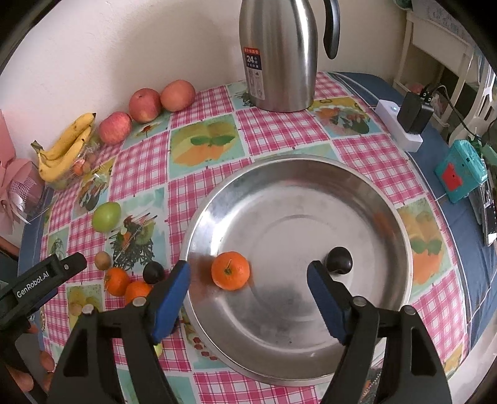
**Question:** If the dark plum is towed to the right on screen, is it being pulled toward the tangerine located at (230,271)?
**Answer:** no

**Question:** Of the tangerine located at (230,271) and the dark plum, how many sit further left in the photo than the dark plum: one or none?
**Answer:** one

